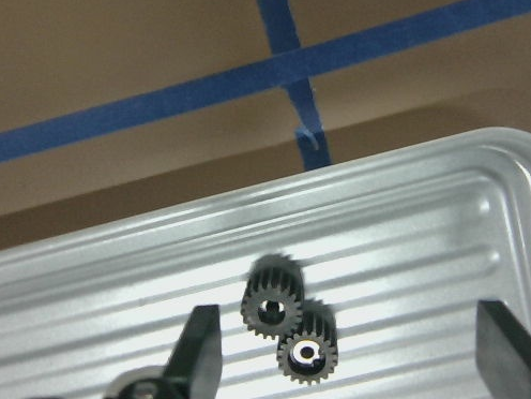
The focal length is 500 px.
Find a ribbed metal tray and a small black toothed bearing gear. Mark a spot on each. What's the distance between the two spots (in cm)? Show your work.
Ribbed metal tray: pixel (406, 235), depth ≈ 17.6 cm
Small black toothed bearing gear: pixel (308, 351), depth ≈ 17.4 cm
Offset across the image ≈ 5.3 cm
Depth offset = 17.6 - 17.4 = 0.2 cm
Distance = √(offset across the image² + depth offset²) = √(5.3² + 0.2²) = 5.3 cm
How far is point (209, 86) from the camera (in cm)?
16.8
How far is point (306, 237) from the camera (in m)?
0.177
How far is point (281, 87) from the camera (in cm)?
16.8
